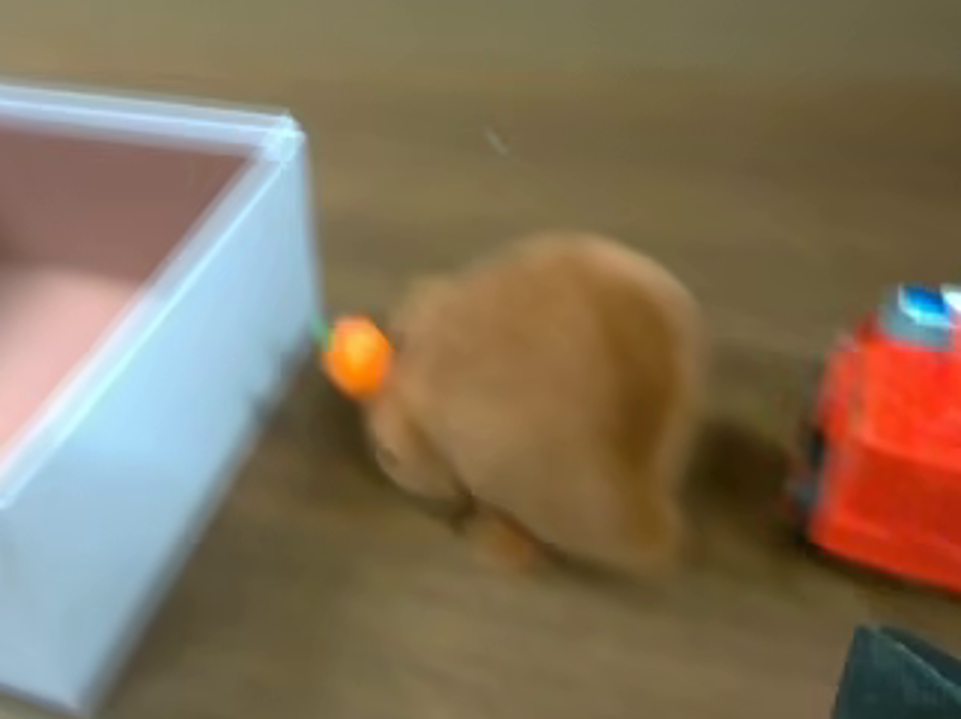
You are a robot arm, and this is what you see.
Should you shift left or right to be lined up with the red toy near (x=929, y=496)?
A) left B) right
B

The brown plush toy near (x=532, y=404): how far in front of the fingers, along the direction the hand points?
A) 16.7 centimeters B) 9.3 centimeters C) 30.1 centimeters D) 5.1 centimeters
A

Left of the end effector or right of it, where's the brown plush toy near (x=532, y=404)?
A) right B) left
A

